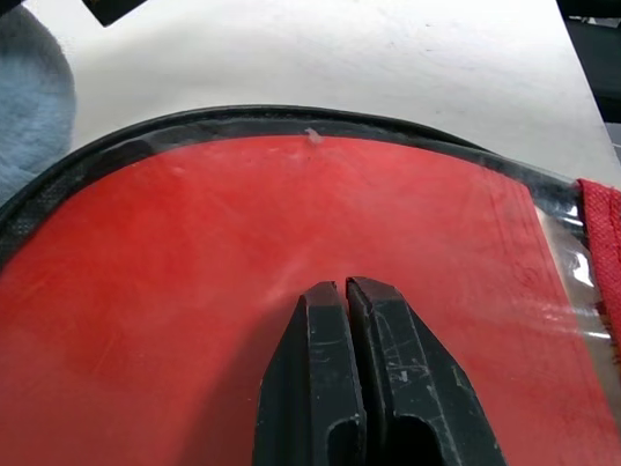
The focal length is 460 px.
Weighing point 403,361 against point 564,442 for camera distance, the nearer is point 403,361.
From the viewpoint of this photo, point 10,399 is 0.088 m away.
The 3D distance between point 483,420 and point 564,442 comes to 0.046 m.
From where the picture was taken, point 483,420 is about 0.060 m away.
